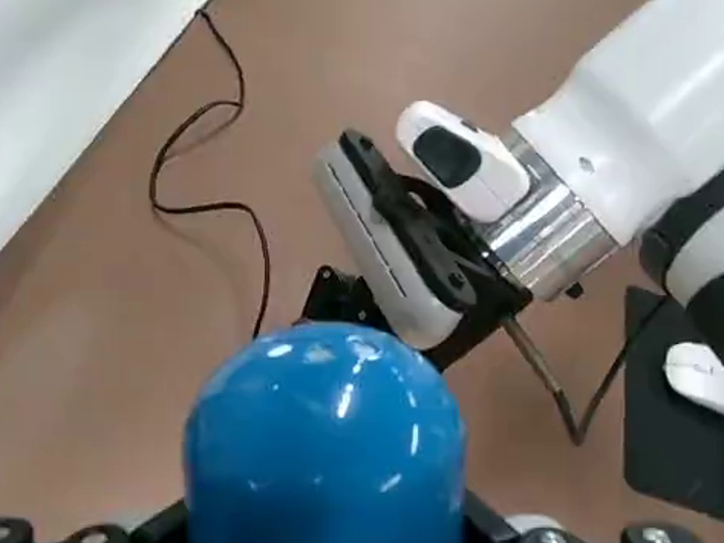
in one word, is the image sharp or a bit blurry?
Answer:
blurry
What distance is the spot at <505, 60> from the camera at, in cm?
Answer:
76.1
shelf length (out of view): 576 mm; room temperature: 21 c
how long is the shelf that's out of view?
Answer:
576 mm
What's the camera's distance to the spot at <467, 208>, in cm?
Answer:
28.8
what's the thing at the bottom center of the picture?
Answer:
it's a shiny blue object with a rounded top.
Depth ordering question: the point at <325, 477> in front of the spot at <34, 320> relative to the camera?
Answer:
Yes.
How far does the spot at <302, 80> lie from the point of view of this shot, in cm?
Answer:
66.0
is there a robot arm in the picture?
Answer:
yes, there is
